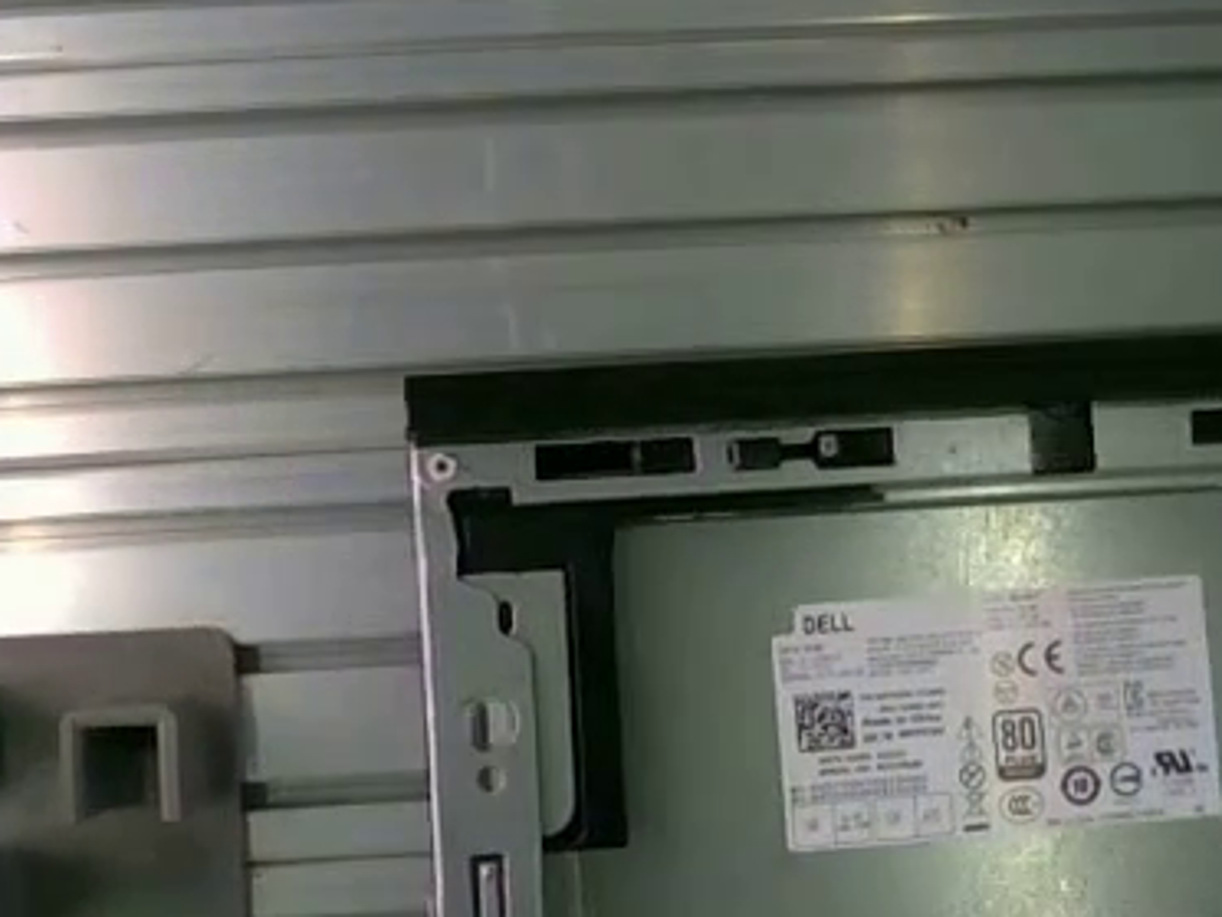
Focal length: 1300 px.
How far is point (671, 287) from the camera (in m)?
0.385
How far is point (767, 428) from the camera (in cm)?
21.5
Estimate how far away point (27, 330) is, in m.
0.380
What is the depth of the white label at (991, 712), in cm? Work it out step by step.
True size ≈ 7.6 cm
Edges: (781, 729), (1210, 695)
Size in pixels = √((1210 − 781)² + (729 − 695)²) = 430 px
Distance from the camera = focal length × true size ÷ size in pixels = 1300 × 7.6 ÷ 430 = 23.0 cm
